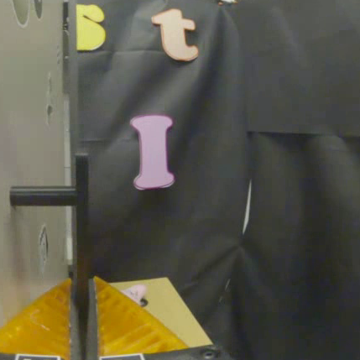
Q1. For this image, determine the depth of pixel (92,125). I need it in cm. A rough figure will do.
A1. About 92 centimeters.

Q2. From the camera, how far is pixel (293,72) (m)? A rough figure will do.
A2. About 0.89 meters.

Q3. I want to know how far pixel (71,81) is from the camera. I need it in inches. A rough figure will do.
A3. About 14 inches.

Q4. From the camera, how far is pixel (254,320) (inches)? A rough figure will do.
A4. About 41 inches.

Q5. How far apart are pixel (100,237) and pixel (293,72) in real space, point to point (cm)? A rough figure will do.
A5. About 105 centimeters.

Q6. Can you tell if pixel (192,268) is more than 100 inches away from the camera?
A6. No.

